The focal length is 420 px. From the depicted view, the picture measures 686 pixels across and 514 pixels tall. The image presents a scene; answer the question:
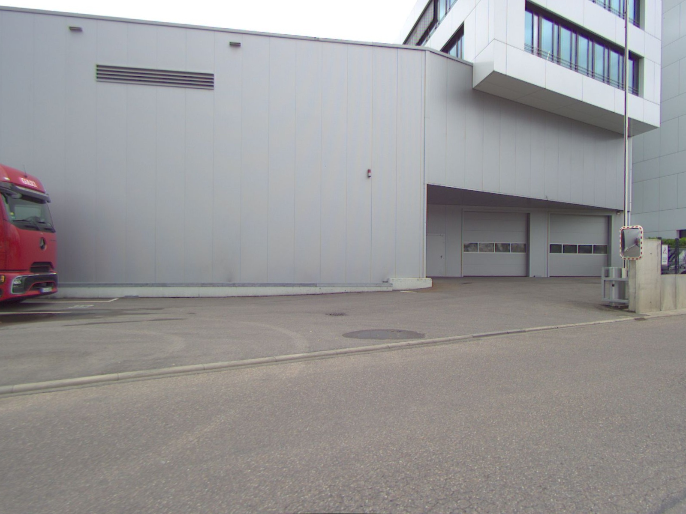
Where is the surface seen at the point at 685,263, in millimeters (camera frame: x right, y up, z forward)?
(11362, -197, 14099)

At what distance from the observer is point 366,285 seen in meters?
15.9

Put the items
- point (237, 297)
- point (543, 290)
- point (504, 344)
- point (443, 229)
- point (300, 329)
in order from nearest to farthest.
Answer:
point (504, 344)
point (300, 329)
point (237, 297)
point (543, 290)
point (443, 229)

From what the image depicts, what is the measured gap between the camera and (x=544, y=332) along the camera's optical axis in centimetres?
844

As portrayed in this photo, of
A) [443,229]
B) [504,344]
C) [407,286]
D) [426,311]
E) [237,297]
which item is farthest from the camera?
[443,229]

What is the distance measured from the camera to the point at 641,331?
8.89 metres

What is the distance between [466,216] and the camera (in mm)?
23765

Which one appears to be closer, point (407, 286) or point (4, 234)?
point (4, 234)

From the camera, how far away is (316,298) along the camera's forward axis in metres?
13.4

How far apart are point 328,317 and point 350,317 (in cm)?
50

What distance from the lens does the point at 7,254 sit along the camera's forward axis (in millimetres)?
10934

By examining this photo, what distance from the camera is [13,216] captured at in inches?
437

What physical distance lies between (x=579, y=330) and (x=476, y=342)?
9.47ft

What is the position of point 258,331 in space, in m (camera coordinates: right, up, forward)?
(-1.54, -1.31, 7.65)

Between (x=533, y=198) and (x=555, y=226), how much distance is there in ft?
7.23

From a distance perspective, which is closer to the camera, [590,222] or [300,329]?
[300,329]

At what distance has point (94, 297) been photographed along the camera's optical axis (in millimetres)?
13473

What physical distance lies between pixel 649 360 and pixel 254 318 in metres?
7.21

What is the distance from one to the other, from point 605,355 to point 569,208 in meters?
20.6

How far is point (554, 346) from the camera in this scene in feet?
23.4

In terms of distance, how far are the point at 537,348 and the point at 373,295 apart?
23.5ft

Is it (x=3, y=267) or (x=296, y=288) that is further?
(x=296, y=288)

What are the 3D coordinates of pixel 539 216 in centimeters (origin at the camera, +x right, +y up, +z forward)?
(1124, 224, 2428)
